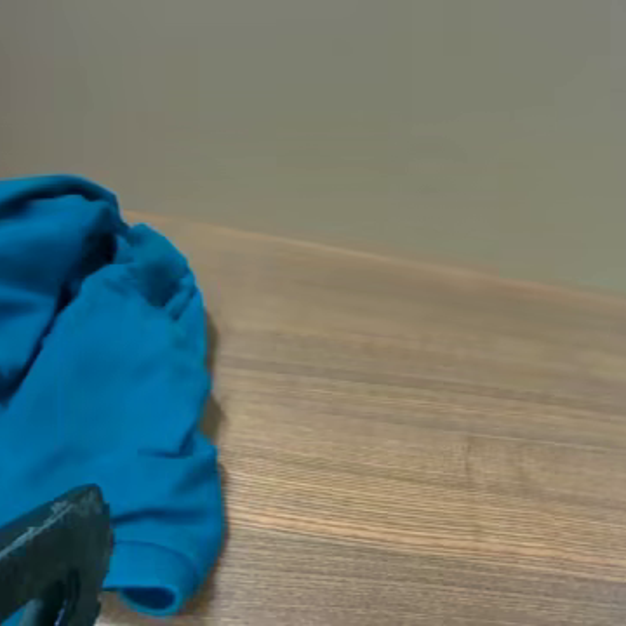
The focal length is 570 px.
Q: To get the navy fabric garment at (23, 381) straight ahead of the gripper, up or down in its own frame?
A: down
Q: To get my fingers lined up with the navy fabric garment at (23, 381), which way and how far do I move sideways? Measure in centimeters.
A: left 19.4 centimeters
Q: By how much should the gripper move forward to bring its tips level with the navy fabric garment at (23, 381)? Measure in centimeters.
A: 18.0 centimeters
